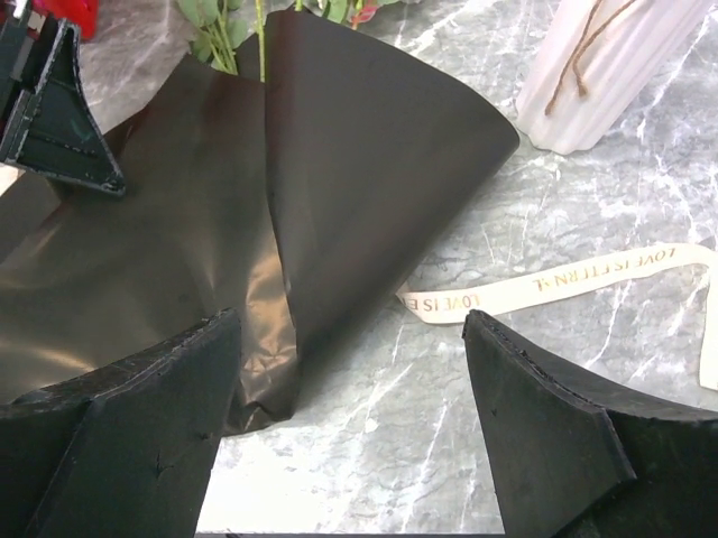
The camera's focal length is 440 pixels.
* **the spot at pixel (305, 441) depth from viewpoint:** 32.7 centimetres
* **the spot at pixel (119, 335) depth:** 34.4 centimetres
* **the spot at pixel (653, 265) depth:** 35.7 centimetres
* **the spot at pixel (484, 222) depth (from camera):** 37.3 centimetres
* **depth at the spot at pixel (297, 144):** 31.1 centimetres
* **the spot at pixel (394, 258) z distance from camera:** 30.7 centimetres
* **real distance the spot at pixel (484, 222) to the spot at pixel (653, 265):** 14.1 centimetres
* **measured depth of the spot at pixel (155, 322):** 34.9 centimetres
